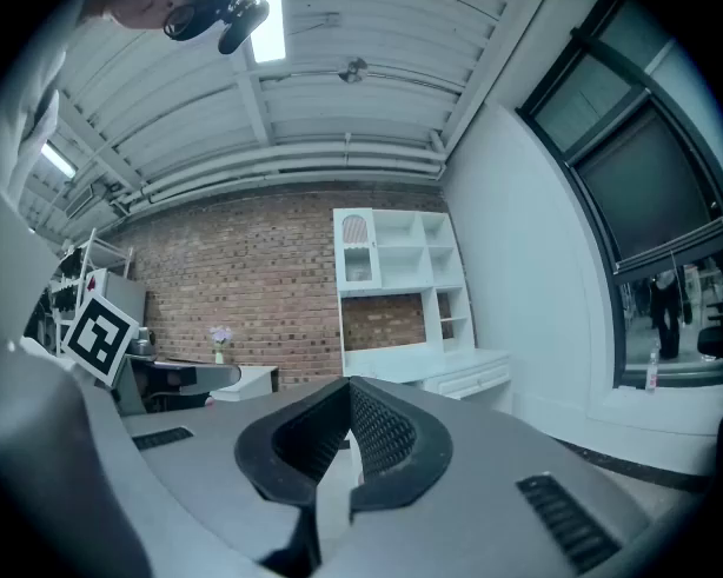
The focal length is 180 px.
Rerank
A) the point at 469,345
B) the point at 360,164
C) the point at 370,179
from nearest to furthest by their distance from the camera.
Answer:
the point at 469,345
the point at 360,164
the point at 370,179

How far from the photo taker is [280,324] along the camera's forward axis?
51.70 inches

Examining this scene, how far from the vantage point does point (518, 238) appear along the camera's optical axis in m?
1.00

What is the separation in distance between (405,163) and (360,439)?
1.95 metres

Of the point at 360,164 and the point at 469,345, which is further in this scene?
the point at 360,164

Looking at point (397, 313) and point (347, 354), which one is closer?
point (347, 354)

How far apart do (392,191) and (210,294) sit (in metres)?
2.01

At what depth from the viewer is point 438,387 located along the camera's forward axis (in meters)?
0.76

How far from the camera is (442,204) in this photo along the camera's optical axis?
5.856 feet

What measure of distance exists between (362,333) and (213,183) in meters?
2.06

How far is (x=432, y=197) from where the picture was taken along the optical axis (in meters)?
1.79

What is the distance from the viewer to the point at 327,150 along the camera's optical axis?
126.7cm

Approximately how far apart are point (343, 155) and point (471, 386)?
6.509 feet

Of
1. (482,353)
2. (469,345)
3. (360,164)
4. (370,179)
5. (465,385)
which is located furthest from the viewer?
(370,179)

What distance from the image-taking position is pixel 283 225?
4.831ft

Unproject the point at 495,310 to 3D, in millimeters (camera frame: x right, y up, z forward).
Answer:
(1074, -171, 1242)

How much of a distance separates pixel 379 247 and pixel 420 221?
0.43 meters

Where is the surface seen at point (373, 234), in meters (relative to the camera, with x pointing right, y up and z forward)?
(0.089, 0.386, 1.237)

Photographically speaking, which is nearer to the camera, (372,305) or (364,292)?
(364,292)

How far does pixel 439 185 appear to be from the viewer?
71.76 inches

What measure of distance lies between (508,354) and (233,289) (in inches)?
79.46

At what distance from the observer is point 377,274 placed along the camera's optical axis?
118.2cm

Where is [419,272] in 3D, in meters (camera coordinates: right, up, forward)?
(0.468, 0.132, 1.391)
